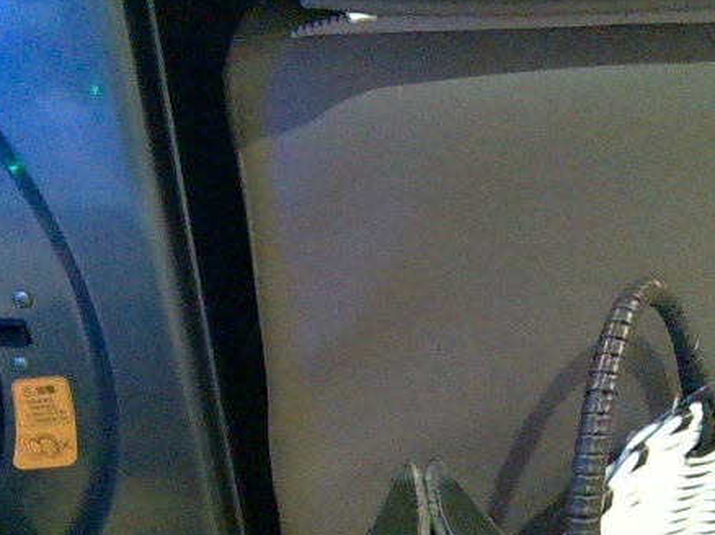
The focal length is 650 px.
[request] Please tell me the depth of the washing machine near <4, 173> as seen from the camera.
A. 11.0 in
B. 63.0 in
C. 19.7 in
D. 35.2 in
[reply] A. 11.0 in
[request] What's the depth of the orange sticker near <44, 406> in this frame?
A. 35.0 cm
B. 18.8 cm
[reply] A. 35.0 cm
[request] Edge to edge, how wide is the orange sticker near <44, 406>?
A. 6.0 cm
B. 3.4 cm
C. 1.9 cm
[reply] B. 3.4 cm
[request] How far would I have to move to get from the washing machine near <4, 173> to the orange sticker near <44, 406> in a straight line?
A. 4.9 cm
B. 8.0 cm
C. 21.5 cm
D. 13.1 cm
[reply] D. 13.1 cm
